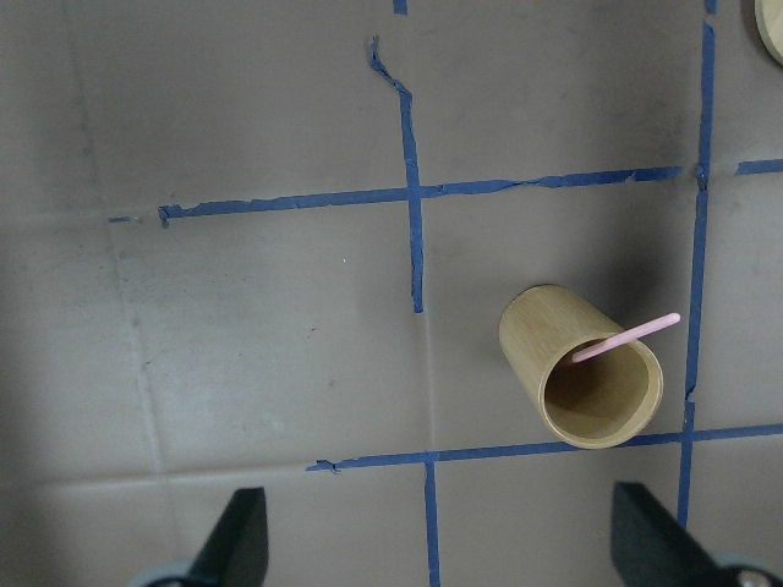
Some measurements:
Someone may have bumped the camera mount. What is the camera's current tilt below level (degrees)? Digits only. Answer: 76
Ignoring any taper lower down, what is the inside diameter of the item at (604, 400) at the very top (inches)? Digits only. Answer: 3.0
